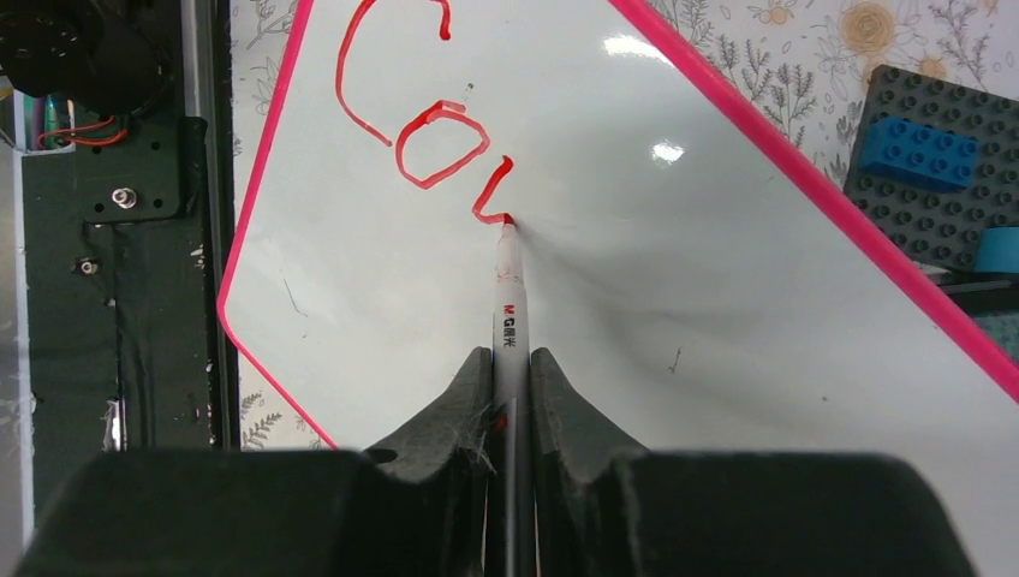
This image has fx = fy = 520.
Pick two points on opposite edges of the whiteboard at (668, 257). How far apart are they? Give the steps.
Real size ≈ 26.8 cm
Edges: (251, 179), (961, 312)
Size in the image = √((961 - 251)² + (312 - 179)²) = 722 px
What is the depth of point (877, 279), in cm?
13.5
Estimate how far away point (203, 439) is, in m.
0.35
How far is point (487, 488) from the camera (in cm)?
10.2
